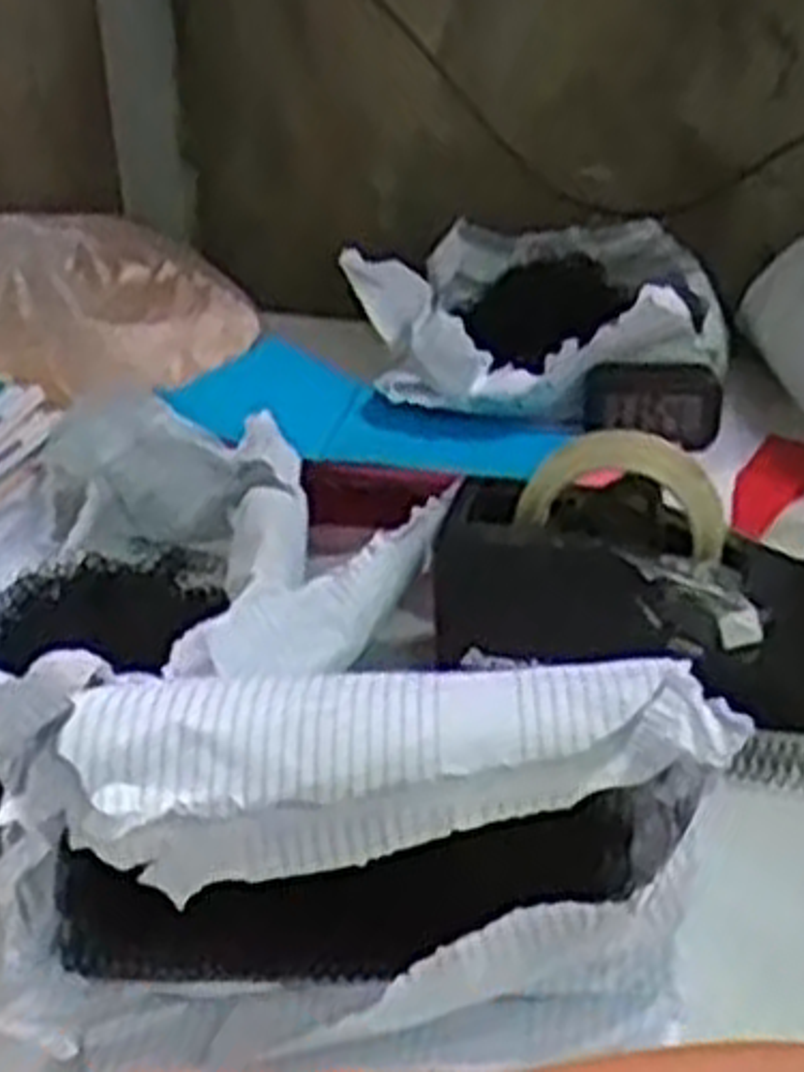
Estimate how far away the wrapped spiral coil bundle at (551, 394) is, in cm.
108.7
